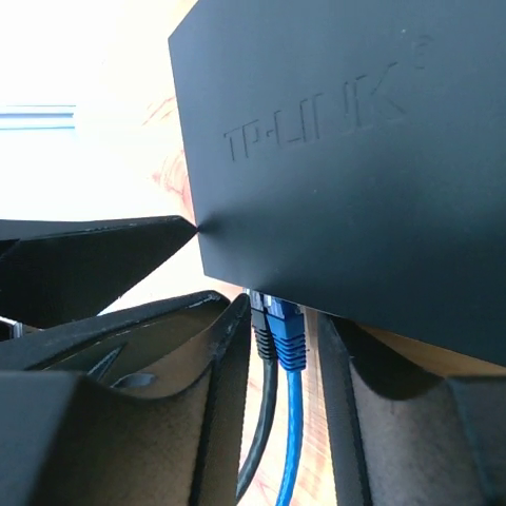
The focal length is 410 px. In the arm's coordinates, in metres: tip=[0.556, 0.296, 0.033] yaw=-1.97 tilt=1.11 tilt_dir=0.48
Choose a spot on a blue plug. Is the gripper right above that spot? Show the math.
Blue plug: pixel (288, 338)
Where the gripper would land: (285, 307)
Gap right in the picture ≈ 0.004 m
Gap up in the picture ≈ -0.011 m
Picture right, in the arm's axes = (cos(yaw), sin(yaw)) = (cos(-1.97), sin(-1.97)) = (-0.389, -0.921)
Picture up, in the arm's axes = (-sin(yaw), cos(yaw)) = (0.921, -0.389)
Move = gap right * picture right + gap up * picture up = 0.004 * (-0.389, -0.921) + (-0.011) * (0.921, -0.389) = (-0.012, 0.001) m
Goal = tip + move = (0.556, 0.296) + (-0.012, 0.001) = (0.544, 0.297) m
Distance to move = sqrt((-0.012)^2 + 0.001^2) = 0.012 m
Lined up (within 0.02 m)? 0.012 < 0.02, so yes
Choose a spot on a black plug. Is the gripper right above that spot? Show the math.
Black plug: pixel (260, 332)
Where the gripper would land: (285, 307)
Gap right in the picture ≈ -0.012 m
Gap up in the picture ≈ -0.014 m
Picture right, in the arm's axes = (cos(yaw), sin(yaw)) = (cos(-1.97), sin(-1.97)) = (-0.389, -0.921)
Picture up, in the arm's axes = (-sin(yaw), cos(yaw)) = (0.921, -0.389)
Move = gap right * picture right + gap up * picture up = -0.012 * (-0.389, -0.921) + (-0.014) * (0.921, -0.389) = (-0.008, 0.016) m
Goal = tip + move = (0.556, 0.296) + (-0.008, 0.016) = (0.548, 0.312) m
Distance to move = sqrt((-0.008)^2 + 0.016^2) = 0.018 m
Lined up (within 0.02 m)? 0.018 < 0.02, so yes
